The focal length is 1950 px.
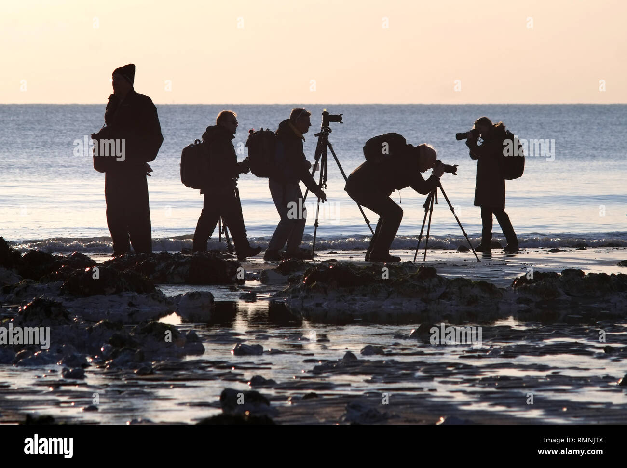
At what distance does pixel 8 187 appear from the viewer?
67187 mm

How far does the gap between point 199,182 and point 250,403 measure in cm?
1466

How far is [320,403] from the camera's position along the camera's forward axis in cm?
1000

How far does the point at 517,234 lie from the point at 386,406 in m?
29.0

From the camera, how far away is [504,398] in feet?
33.4

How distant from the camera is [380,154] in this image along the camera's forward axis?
75.6 ft

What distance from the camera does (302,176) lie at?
24.5 metres

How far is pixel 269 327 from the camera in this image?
579 inches

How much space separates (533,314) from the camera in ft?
52.4

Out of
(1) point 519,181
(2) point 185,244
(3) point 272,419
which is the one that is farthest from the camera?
(1) point 519,181

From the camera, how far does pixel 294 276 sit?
19.8 m

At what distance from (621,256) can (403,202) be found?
90.0 ft

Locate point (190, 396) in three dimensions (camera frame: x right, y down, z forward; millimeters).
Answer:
(-645, 857, 10258)

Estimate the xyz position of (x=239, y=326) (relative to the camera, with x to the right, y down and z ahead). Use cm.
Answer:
(-56, 70, 1478)

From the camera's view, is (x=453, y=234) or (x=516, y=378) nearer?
(x=516, y=378)

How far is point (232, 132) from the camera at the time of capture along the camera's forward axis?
966 inches

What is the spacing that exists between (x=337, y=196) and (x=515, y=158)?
95.2 ft

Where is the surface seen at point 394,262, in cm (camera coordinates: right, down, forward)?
(99, 35, 2384)

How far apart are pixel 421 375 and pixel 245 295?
287 inches

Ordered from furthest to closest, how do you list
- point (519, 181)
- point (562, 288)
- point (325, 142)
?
point (519, 181) → point (325, 142) → point (562, 288)

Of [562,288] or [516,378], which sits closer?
[516,378]

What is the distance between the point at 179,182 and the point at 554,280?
2063 inches

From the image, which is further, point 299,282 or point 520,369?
point 299,282
